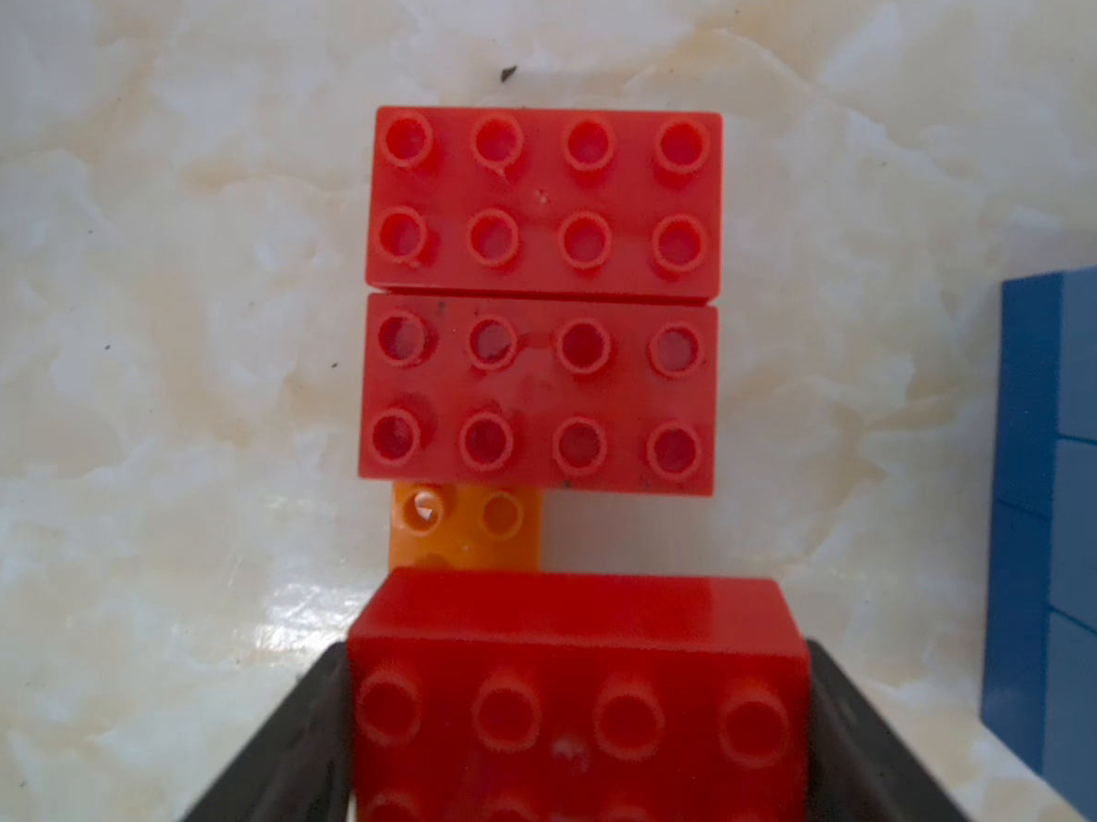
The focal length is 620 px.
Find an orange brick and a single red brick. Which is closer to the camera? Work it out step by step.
Orange brick: at (463, 533), depth: about 12.6 cm
Single red brick: at (574, 752), depth: about 8.1 cm
Comparison: 8.1 < 12.6
Closer to the camera: single red brick
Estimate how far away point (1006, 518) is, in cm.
14.1
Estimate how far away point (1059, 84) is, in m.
0.150
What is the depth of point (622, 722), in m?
0.079
